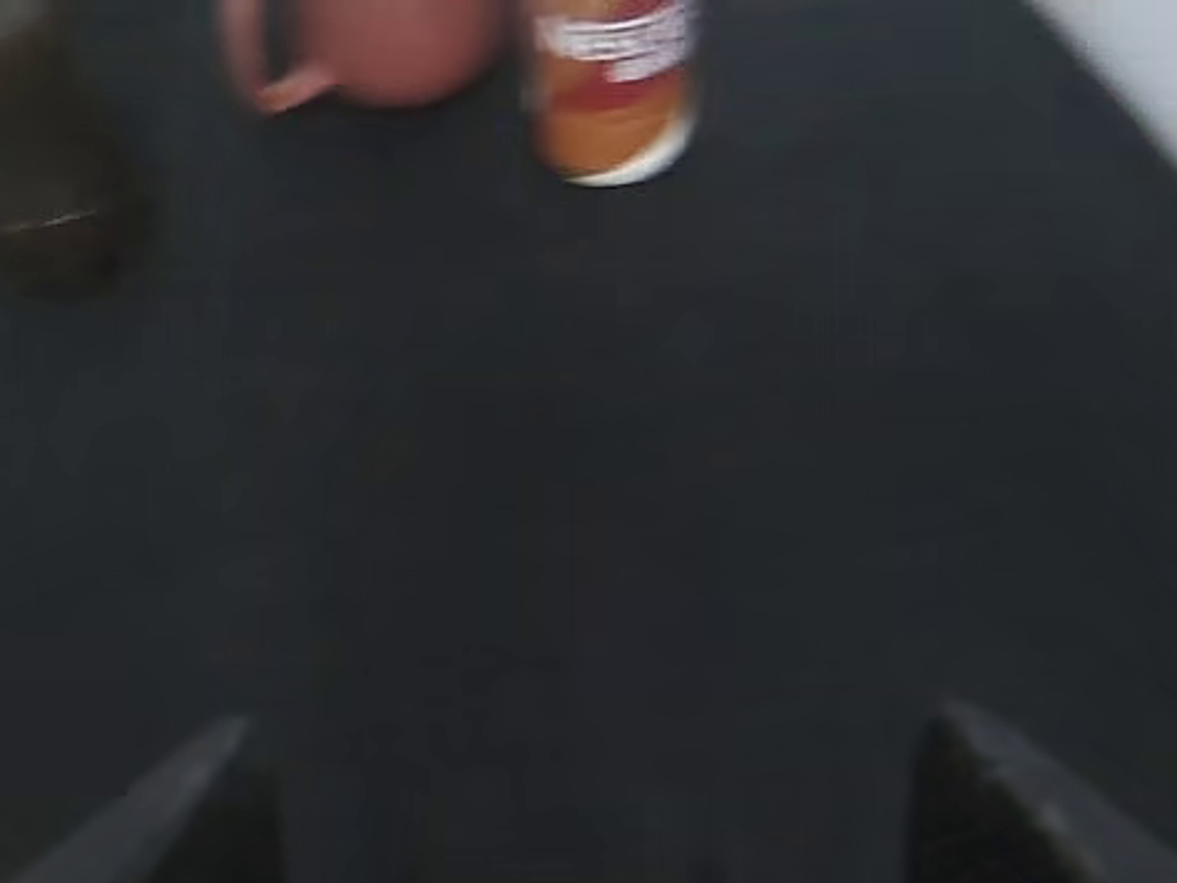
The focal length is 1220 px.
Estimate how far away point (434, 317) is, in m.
0.39
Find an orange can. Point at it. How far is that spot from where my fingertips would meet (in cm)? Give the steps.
Where the fingertips would meet: pixel (598, 807), depth ~ 12.1 cm
Orange can: pixel (613, 85), depth ~ 39.7 cm
Ahead = object depth - fingertip depth = 39.7 - 12.1 = 27.6 cm
Right of the fingertips ~ 0.2 cm
Down from the fingertips ~ -17.7 cm
Straight-line distance = sqrt(ahead**2 + right**2 + down**2) = sqrt(27.6**2 + 0.2**2 + (-17.7)**2) = 32.8 cm
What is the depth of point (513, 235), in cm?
41.2
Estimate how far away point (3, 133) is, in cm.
33.6
